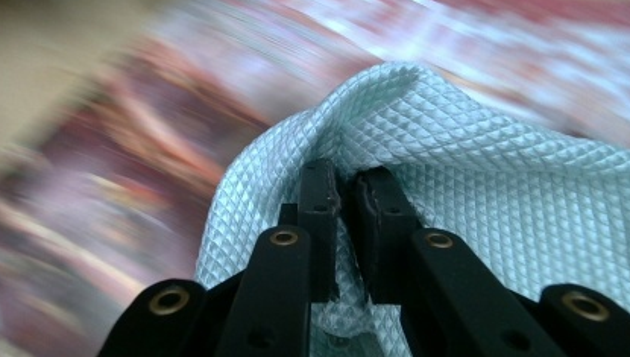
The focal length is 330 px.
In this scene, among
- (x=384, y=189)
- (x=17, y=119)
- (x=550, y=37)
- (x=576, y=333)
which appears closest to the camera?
(x=576, y=333)

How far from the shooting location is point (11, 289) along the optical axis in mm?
108

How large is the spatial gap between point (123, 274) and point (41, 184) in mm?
47

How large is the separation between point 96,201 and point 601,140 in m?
0.20

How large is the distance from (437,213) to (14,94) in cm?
16.7

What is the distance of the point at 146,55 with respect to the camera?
0.14 m

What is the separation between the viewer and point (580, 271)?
0.10 meters

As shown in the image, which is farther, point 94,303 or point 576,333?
point 94,303

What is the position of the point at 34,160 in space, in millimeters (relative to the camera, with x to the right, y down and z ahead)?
(-106, -7, 123)

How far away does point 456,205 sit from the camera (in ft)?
0.34

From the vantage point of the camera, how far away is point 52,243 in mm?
113

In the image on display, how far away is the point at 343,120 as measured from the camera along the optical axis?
0.326 ft

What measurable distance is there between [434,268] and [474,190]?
1.89 inches

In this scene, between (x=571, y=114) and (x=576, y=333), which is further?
(x=571, y=114)

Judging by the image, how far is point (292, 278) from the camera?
0.06m

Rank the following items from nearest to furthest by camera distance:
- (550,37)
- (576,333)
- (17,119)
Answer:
1. (576,333)
2. (17,119)
3. (550,37)

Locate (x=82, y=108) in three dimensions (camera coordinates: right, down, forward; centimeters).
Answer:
(-9.3, -2.8, 13.0)

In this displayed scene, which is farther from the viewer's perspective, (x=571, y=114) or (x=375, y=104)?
(x=571, y=114)

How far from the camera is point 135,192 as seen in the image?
121mm

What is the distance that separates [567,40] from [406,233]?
0.15 metres

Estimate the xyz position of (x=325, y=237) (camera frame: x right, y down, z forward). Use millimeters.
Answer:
(3, 14, 78)

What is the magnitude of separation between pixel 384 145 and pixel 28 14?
166mm

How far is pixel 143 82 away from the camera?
0.14 m
